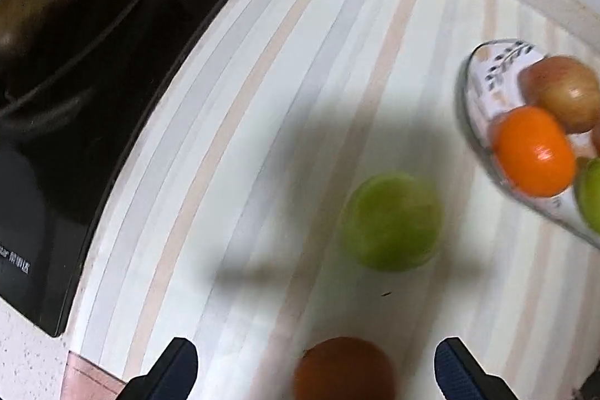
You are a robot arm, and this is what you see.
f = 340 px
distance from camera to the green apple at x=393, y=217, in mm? approximately 156mm
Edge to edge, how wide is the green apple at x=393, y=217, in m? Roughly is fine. approximately 0.05m
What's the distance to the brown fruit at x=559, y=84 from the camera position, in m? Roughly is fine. approximately 0.18m
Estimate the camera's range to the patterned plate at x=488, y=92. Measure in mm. approximately 223mm
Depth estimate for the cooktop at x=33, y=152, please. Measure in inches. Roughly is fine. approximately 8in
